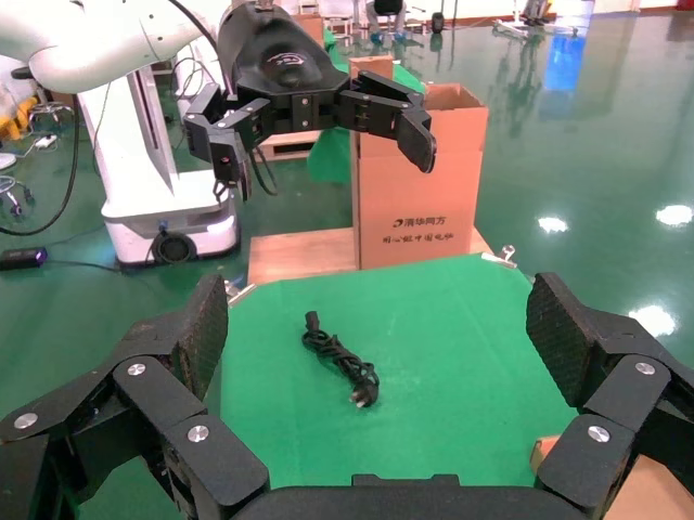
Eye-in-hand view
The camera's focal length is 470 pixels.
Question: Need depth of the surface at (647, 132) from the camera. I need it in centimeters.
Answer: 336.7

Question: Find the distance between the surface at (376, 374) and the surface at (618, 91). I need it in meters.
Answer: 4.488

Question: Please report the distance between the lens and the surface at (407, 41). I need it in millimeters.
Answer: 6021

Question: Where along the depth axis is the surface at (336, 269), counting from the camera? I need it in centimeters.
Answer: 212.3

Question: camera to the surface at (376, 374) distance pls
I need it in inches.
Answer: 29.2

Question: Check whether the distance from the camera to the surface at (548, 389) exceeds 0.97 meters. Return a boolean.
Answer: False

